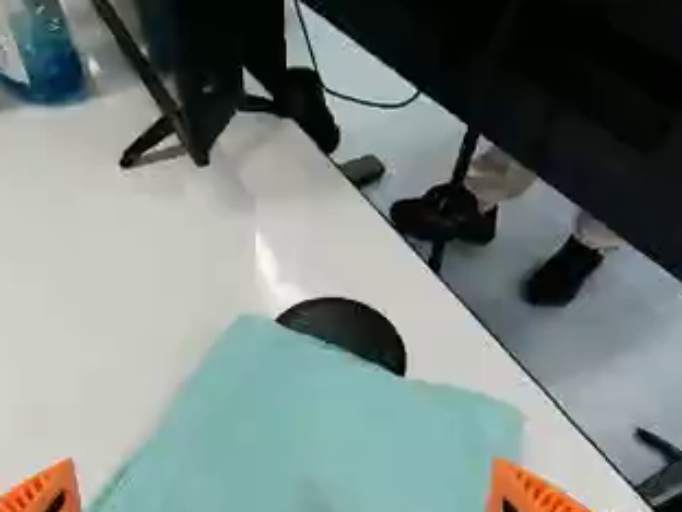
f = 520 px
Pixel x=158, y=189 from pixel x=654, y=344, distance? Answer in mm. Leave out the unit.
1309
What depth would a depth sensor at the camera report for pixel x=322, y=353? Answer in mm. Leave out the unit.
299
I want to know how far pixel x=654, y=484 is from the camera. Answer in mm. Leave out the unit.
1053
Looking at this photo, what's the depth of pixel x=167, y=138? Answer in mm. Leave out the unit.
461
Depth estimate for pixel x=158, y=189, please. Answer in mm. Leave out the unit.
418
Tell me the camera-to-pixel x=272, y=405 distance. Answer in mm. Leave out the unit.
276
